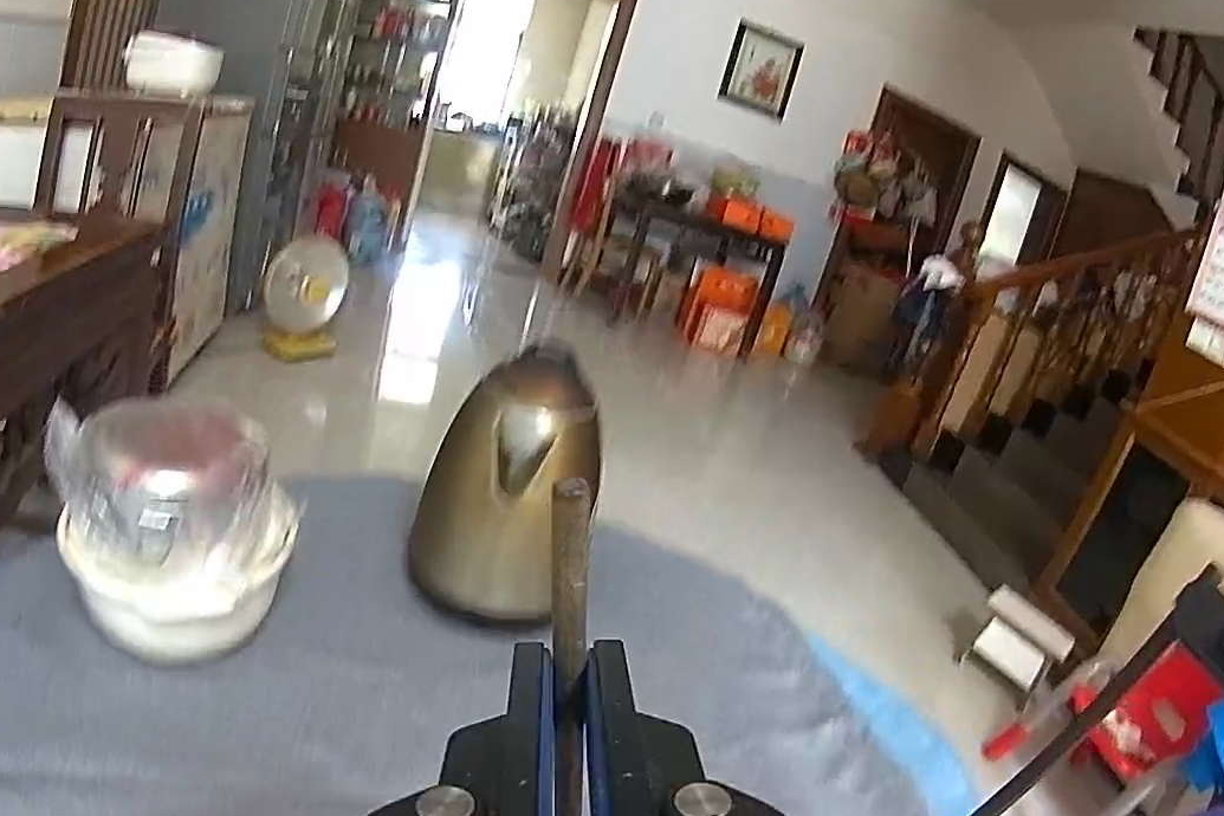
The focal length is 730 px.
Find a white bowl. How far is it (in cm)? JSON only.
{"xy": [168, 612], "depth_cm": 41.3}
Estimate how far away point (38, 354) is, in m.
0.549
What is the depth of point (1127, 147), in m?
3.501
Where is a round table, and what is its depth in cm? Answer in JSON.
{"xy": [1, 801], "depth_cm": 30.5}
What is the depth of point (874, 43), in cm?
382.7
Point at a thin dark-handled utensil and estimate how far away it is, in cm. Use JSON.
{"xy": [570, 539], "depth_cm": 12.3}
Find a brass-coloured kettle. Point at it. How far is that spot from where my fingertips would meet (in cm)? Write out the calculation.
Where the fingertips would meet: pixel (553, 663), depth ≈ 13.1 cm
Brass-coloured kettle: pixel (511, 493), depth ≈ 53.6 cm
Forward = object depth − fingertip depth = 53.6 − 13.1 = 40.5 cm
Right of the fingertips ≈ -3.2 cm
Down from the fingertips ≈ -2.1 cm
Distance = √(forward² + right² + down²) = √(40.5² + (-3.2)² + (-2.1)²) = 40.7 cm
